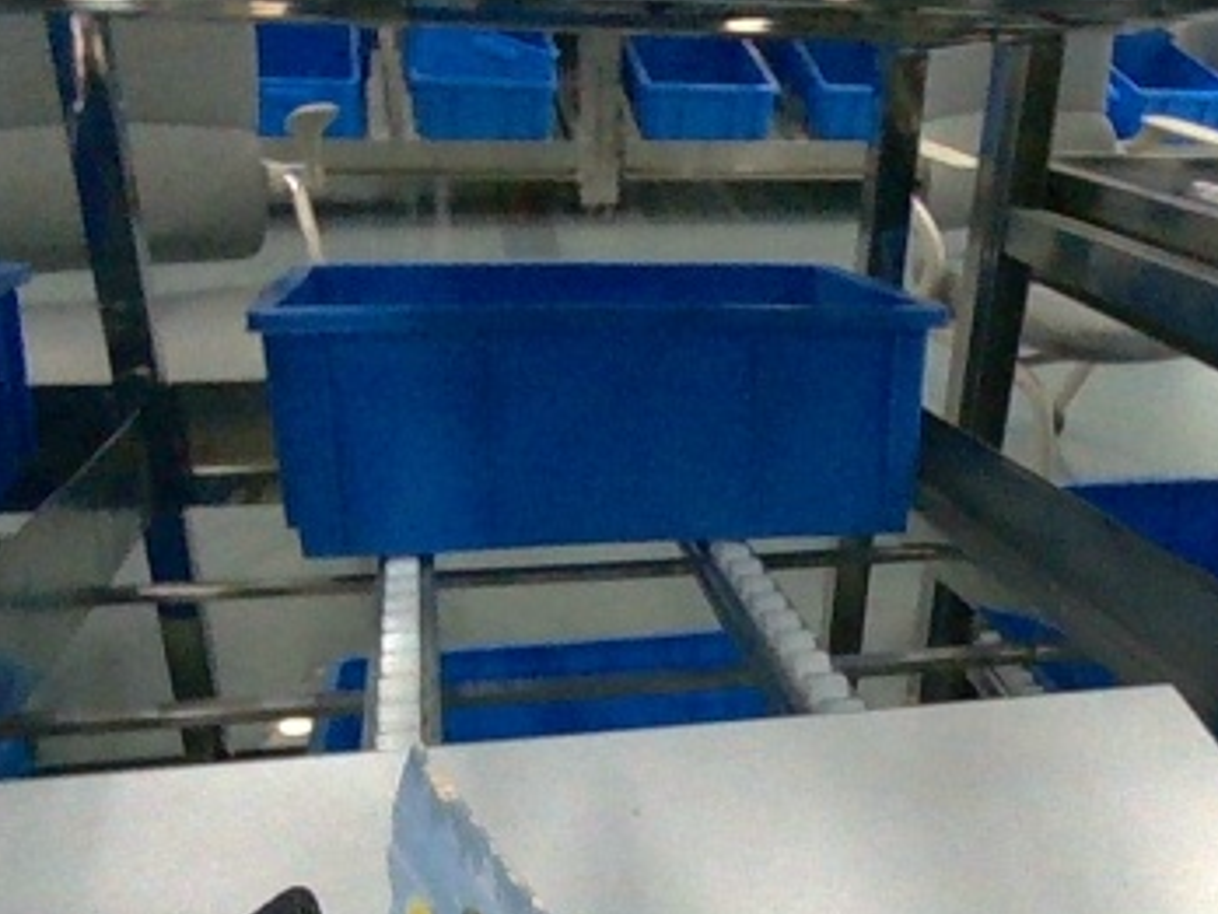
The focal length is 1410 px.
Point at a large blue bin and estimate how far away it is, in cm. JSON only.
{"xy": [467, 404], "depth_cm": 93.6}
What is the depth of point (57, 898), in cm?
49.2
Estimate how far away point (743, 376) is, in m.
0.97
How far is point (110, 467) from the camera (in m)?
1.06
